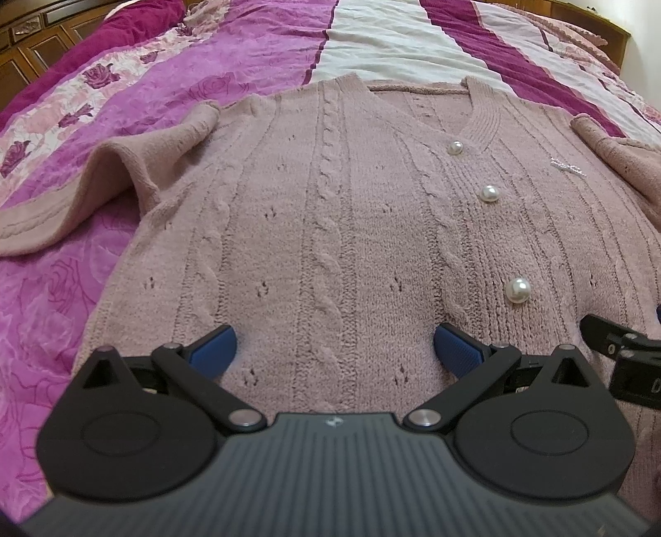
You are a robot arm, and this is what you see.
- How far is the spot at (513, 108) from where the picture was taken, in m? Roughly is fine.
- 0.29m.
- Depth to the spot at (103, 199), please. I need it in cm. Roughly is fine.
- The camera is 19cm from the spot at (103, 199).
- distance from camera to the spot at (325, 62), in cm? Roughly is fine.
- Around 42cm.
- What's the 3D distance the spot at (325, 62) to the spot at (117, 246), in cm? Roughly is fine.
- Approximately 41cm.
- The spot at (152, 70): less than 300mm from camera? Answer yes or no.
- No
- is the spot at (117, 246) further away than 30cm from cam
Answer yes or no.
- No
